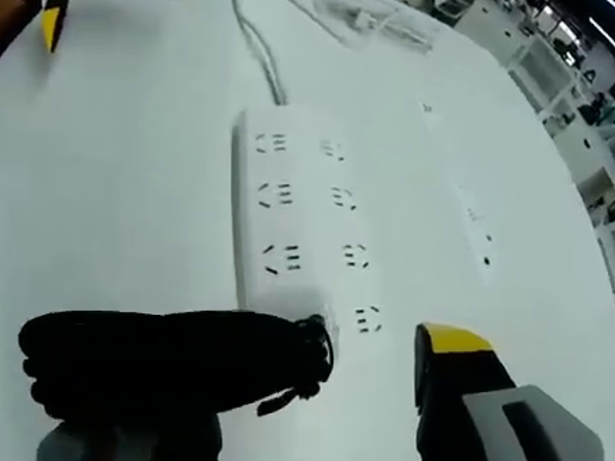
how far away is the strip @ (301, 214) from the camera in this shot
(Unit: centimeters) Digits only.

20.0

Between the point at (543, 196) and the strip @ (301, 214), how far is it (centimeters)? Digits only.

52.6

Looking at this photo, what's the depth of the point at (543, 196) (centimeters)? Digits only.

44.4

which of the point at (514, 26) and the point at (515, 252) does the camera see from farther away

point at (514, 26)

